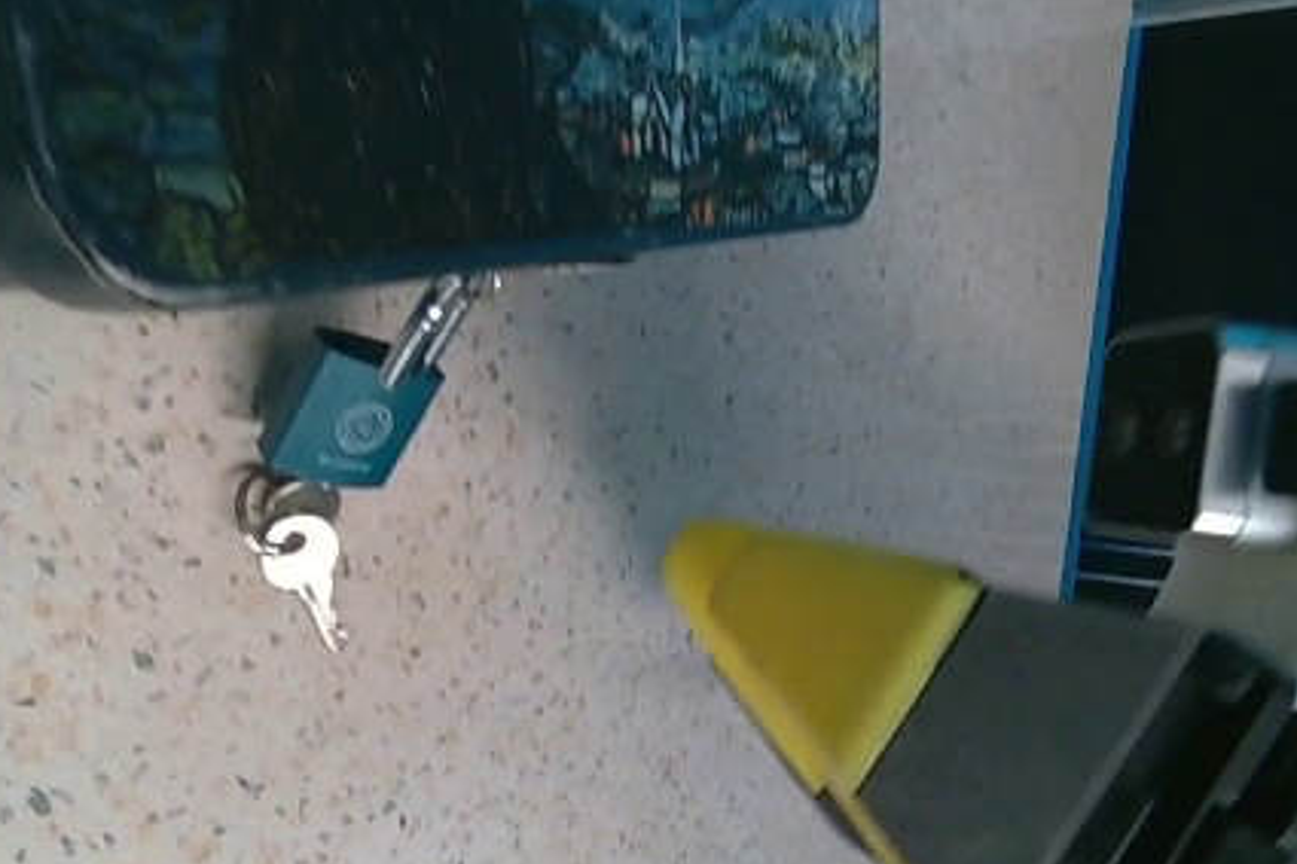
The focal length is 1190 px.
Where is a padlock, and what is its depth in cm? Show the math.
Pixel: (343, 416)
Edges: (304, 480), (384, 343)
Apparent size = sqrt((384 - 304)**2 + (480 - 343)**2) = 159 px
Real size ~ 2.7 cm
Depth = focal length * real size / apparent size = 1190 * 2.7 / 159 = 20.2 cm
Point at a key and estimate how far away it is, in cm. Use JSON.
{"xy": [297, 551], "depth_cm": 21.1}
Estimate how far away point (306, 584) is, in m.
0.219
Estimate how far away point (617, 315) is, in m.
0.292
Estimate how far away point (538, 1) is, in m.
0.144
